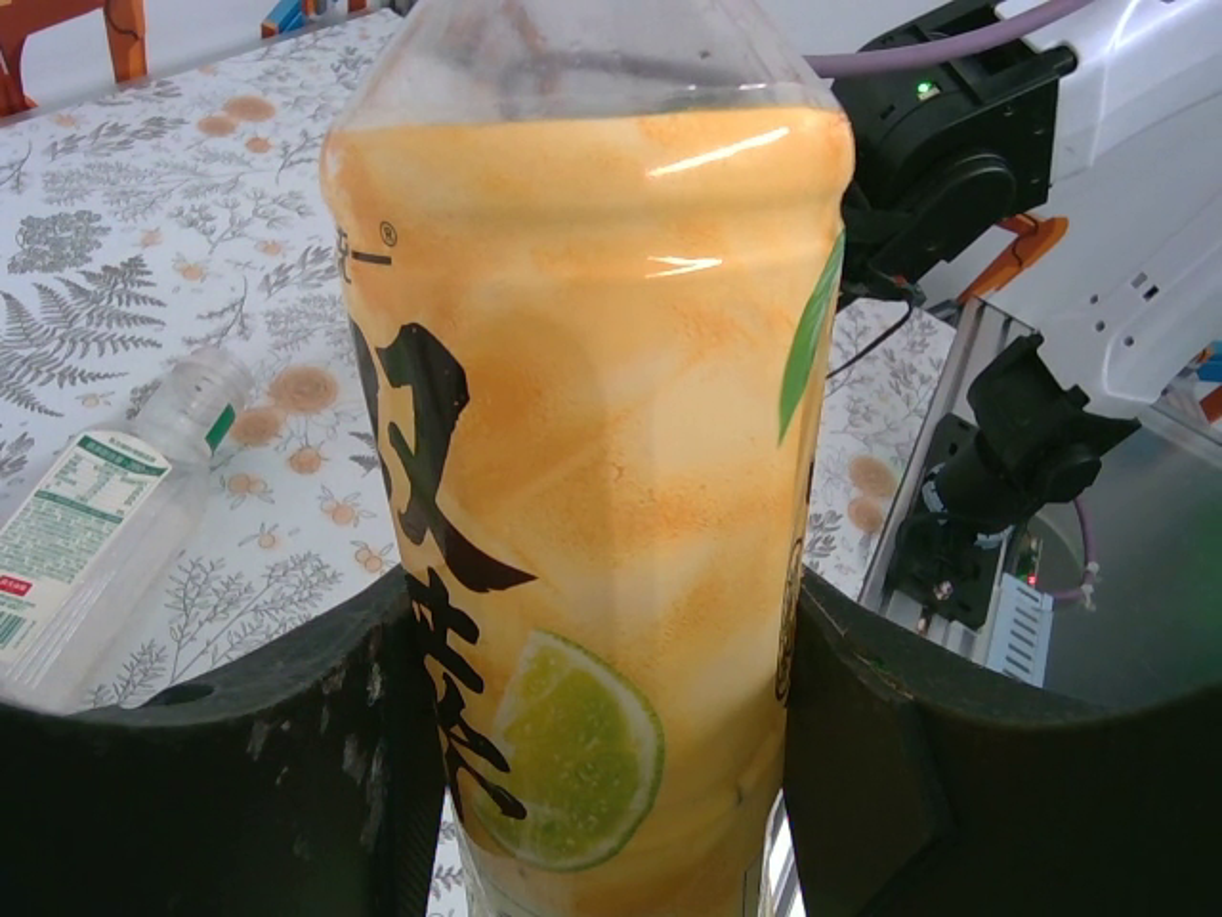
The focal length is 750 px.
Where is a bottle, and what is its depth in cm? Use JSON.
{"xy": [107, 516], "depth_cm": 33.4}
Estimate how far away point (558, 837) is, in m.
0.098
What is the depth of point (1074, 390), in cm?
42.9
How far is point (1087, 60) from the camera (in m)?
0.250
